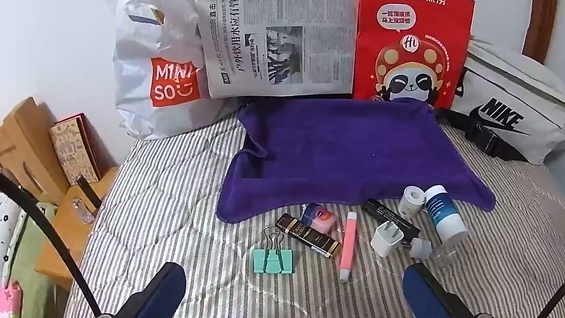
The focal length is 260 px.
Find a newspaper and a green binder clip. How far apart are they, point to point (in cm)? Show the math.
Newspaper: pixel (270, 40), depth ≈ 38.4 cm
Green binder clip: pixel (272, 260), depth ≈ 26.9 cm
Offset in the image plane ≈ 32.5 cm
Depth offset = 38.4 - 26.9 = 11.5 cm
Distance = √(offset in the image plane² + depth offset²) = √(32.5² + 11.5²) = 34.5 cm
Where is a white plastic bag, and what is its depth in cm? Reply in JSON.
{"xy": [162, 82], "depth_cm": 35.7}
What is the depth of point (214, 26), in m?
0.350
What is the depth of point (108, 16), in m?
0.376
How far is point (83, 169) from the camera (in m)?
0.598
